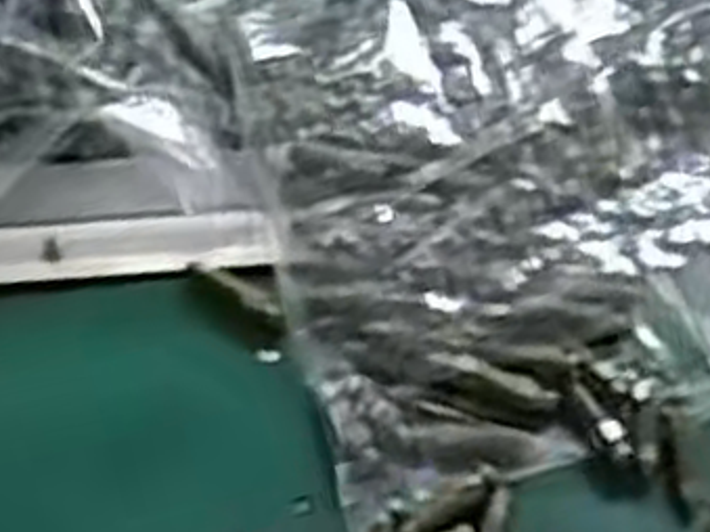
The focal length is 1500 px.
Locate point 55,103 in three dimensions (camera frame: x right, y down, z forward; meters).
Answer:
(-0.082, -0.044, 0.408)

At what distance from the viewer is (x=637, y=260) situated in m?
0.374

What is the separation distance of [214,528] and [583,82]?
150mm

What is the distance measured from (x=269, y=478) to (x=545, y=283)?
0.275 ft

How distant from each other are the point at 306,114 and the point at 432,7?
0.049 meters

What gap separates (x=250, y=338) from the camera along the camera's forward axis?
1.263 feet

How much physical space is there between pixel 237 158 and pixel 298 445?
8.1cm

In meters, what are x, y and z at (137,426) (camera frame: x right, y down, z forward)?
(-0.055, 0.040, 0.378)

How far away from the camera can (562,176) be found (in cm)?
38.5

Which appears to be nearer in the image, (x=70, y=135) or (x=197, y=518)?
(x=197, y=518)

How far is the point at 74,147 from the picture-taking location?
1.343ft

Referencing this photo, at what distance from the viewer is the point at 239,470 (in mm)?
371

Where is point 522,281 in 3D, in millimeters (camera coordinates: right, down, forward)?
(42, 4, 375)

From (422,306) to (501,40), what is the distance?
0.271 feet

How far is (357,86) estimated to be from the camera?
1.302 ft

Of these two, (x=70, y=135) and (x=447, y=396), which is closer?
(x=447, y=396)

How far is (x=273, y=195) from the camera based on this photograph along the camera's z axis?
395 mm

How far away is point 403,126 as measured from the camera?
393 millimetres

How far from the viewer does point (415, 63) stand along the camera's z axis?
400 mm

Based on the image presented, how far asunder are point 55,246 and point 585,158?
14.2cm

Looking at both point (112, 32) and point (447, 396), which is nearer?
point (447, 396)
